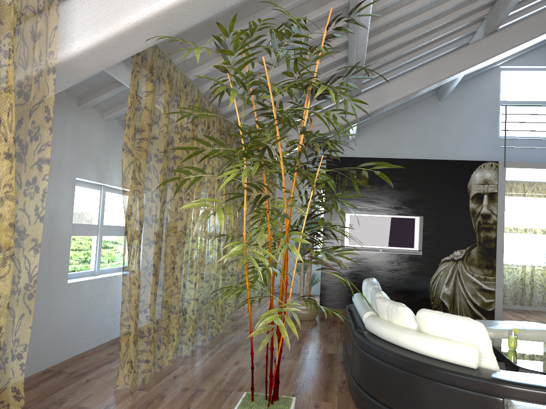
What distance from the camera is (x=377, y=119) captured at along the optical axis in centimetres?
973

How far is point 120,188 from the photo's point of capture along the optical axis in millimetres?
5194

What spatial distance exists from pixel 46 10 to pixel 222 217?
5.82 m

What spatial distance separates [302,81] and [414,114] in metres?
7.97

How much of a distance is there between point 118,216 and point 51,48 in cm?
327

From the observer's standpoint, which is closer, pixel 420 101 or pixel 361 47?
pixel 361 47

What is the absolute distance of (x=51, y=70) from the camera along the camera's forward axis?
6.86 m

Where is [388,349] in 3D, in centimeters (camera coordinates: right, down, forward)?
(74, 92, 301)

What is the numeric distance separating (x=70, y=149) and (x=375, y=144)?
22.8 ft

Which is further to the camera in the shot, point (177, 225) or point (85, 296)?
point (177, 225)

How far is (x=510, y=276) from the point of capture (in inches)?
531

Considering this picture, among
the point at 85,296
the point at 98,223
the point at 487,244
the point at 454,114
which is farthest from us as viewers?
the point at 454,114

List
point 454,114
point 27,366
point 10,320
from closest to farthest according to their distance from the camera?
1. point 27,366
2. point 10,320
3. point 454,114

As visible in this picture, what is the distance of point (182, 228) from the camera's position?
1126 cm

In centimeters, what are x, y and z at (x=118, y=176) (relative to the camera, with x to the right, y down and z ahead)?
(-162, -29, 494)

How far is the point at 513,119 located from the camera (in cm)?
956

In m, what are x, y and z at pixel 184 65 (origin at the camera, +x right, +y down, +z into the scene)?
(-0.81, -1.28, 4.36)

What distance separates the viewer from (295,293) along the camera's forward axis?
9.82 meters

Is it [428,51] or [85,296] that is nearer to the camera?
[85,296]

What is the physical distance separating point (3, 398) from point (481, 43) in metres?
7.89

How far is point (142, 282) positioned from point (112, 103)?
3146 millimetres

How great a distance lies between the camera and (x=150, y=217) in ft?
23.7

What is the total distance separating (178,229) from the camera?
9877mm
